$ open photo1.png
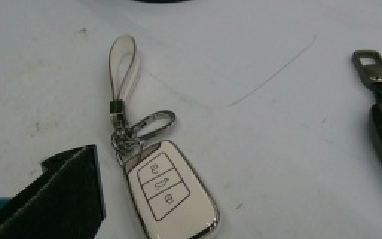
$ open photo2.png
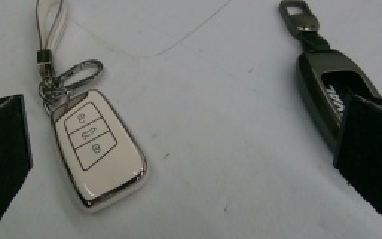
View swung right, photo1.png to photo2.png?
yes
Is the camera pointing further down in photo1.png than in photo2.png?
no
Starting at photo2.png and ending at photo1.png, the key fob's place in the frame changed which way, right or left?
right
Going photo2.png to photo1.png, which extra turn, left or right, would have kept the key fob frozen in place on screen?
right
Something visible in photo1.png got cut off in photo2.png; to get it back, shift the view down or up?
up
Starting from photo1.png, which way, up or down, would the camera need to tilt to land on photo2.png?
down
